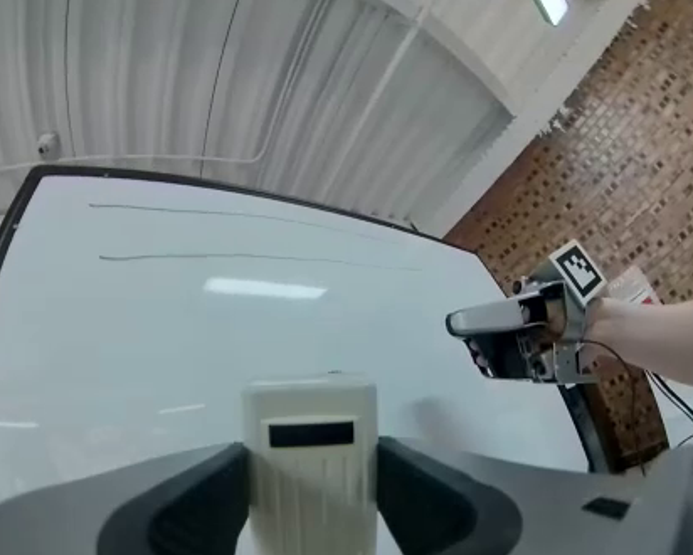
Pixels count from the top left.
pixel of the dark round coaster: Dark round coaster not found.
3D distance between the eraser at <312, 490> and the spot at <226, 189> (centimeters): 43.7
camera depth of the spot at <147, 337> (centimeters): 18.6
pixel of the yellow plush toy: Not in frame.
